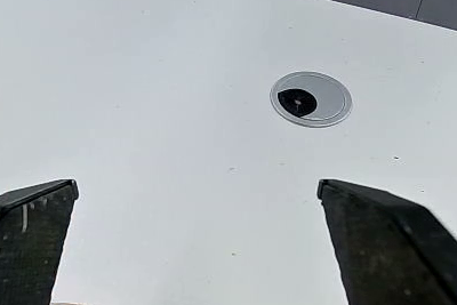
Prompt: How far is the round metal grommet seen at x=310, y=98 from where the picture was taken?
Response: About 25.8 cm from the camera.

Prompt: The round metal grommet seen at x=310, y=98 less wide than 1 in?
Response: Nope.

